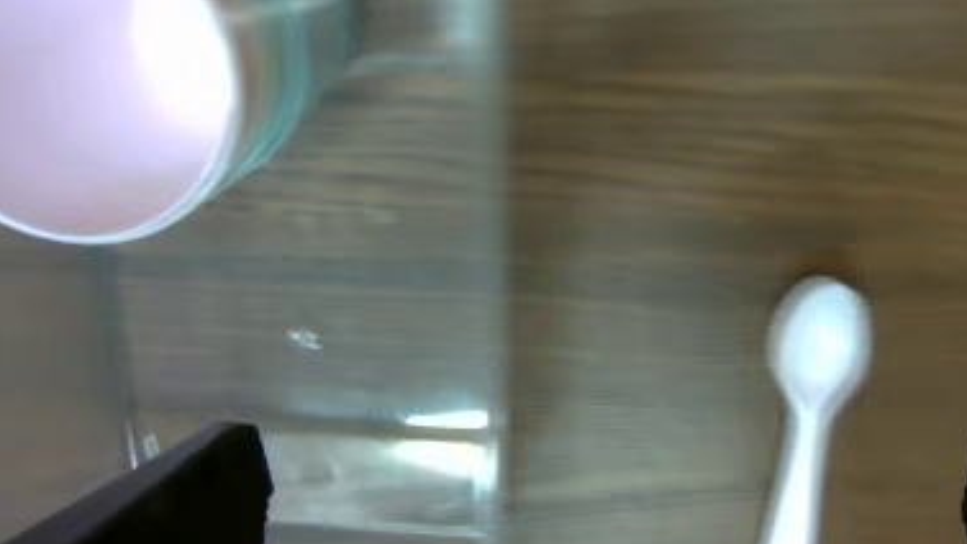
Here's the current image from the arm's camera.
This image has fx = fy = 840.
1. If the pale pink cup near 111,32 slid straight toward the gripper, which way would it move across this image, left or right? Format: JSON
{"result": "right"}
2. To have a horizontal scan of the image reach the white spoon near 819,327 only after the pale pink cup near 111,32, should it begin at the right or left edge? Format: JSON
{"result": "left"}
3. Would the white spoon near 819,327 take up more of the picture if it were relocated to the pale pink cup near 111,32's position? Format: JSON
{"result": "yes"}
